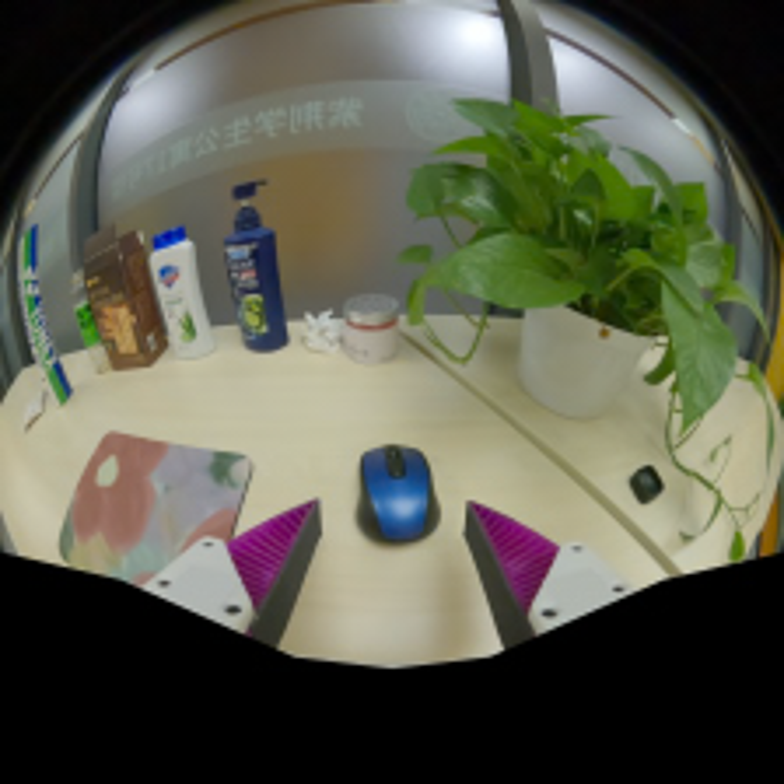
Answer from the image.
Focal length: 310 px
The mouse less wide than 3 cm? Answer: nope
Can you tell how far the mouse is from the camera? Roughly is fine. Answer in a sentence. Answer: Looking through the camera, the mouse is about 20 cm away.
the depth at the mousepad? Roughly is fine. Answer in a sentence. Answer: The mousepad is at a depth of 19 cm.
